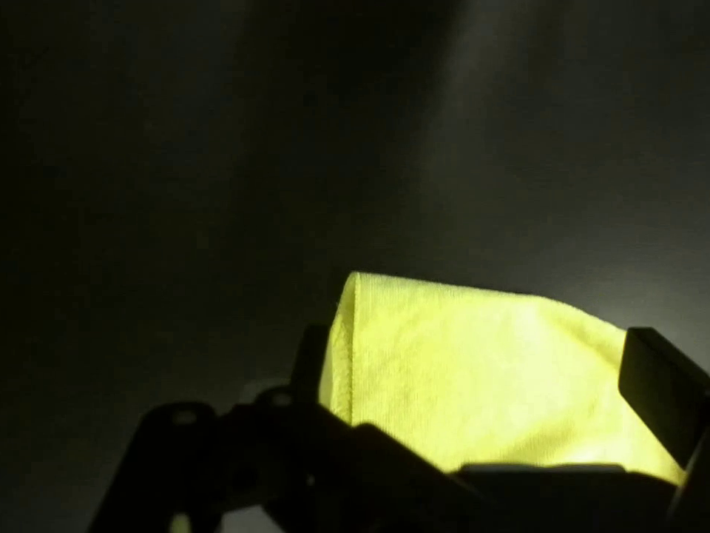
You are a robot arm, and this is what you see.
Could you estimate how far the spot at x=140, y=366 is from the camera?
36.0 centimeters
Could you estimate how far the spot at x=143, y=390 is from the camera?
36.0 centimeters
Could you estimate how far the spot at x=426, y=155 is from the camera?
36.9 centimeters
